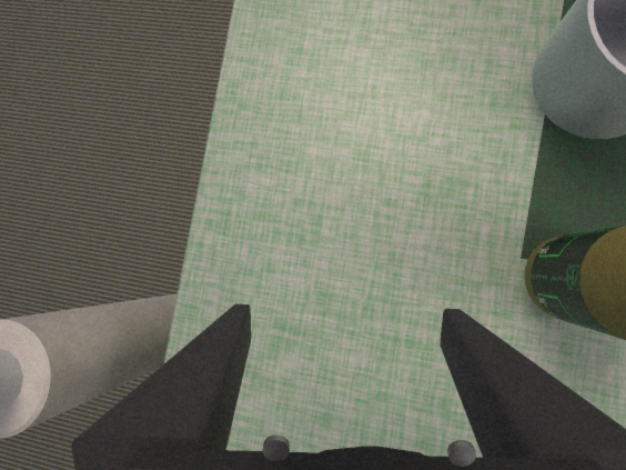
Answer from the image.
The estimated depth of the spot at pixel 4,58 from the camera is 56.3 inches.
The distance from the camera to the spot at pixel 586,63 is 10.3 inches.
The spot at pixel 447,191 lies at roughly 13.6 inches from the camera.
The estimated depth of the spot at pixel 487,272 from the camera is 13.3 inches.
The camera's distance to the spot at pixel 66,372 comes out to 15.0 inches.
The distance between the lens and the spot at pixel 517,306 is 13.1 inches.
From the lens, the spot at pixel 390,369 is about 13.5 inches away.
